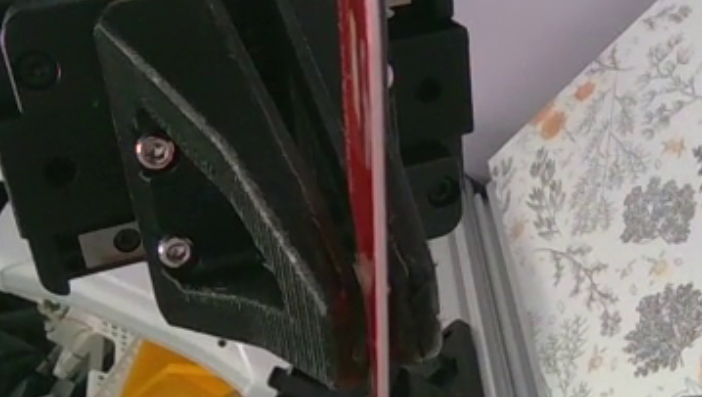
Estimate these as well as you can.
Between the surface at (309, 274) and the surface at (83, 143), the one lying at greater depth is the surface at (83, 143).
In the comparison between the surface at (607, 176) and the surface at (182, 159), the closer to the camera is the surface at (182, 159).
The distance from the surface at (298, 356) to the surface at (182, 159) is 5.2 cm.
